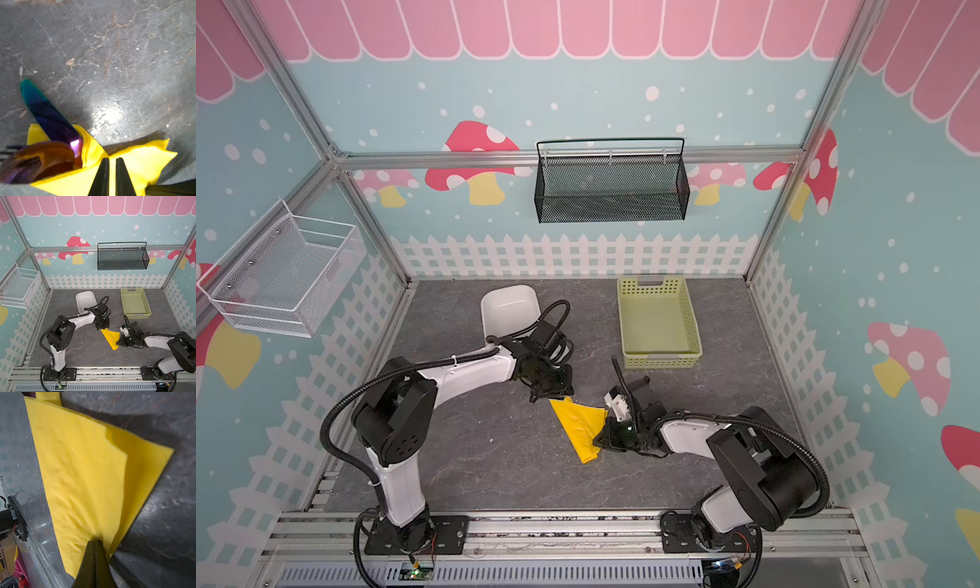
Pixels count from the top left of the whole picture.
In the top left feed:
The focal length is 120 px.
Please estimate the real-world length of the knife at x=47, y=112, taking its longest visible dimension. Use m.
Roughly 0.066m.
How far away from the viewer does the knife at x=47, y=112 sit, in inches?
It's about 3.6in away.
